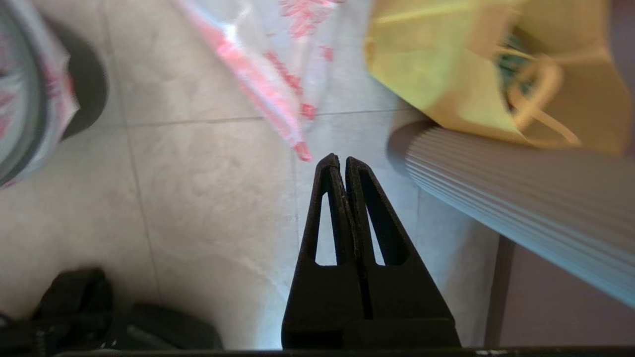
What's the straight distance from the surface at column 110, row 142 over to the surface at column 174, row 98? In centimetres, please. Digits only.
13.8
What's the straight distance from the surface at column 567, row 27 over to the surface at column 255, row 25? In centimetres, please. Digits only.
40.0
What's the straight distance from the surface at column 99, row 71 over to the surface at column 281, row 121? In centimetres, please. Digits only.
32.0
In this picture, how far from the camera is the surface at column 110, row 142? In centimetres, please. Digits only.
56.7
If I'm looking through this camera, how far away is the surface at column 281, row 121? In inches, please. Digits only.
19.1
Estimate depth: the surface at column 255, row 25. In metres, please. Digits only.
0.460
